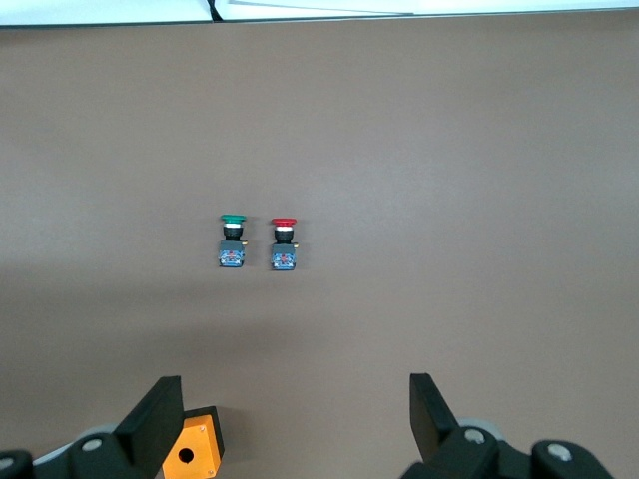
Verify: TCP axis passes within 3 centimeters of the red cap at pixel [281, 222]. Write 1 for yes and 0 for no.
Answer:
0
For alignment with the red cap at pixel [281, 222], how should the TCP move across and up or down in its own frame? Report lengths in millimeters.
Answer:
47 left and 39 up
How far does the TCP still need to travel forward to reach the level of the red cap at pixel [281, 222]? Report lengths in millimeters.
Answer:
431
